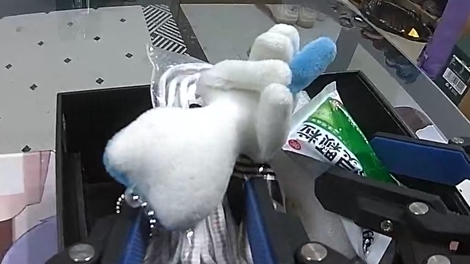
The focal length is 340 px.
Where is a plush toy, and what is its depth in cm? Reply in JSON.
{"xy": [176, 155], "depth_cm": 9.7}
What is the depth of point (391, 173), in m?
0.150
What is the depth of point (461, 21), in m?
1.029
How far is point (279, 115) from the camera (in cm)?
10.8
